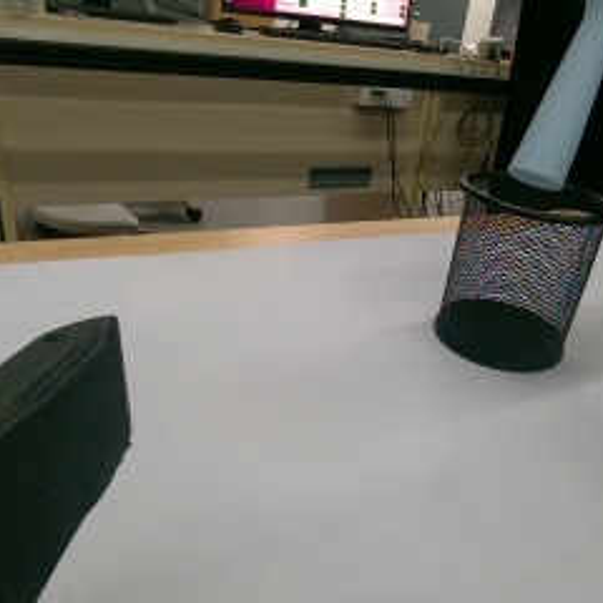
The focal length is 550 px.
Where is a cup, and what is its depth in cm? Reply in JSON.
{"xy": [531, 229], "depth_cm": 28.2}
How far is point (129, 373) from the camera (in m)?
0.281
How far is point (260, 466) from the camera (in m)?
0.232
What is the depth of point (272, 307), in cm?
36.0
